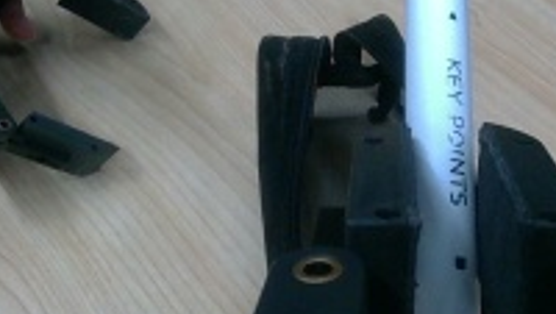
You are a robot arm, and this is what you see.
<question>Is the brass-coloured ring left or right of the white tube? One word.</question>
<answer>Left</answer>
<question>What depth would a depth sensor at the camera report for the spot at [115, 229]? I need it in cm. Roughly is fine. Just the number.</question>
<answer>28</answer>
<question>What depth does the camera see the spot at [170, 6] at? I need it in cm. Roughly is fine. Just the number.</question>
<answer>36</answer>
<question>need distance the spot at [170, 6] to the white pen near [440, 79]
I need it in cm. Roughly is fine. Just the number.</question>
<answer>28</answer>
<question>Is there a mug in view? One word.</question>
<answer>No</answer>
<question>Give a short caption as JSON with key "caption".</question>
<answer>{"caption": "A pale tube with lettering between black parts, over a wood-grain surface"}</answer>
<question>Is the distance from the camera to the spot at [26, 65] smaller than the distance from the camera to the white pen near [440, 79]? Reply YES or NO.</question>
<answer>NO</answer>
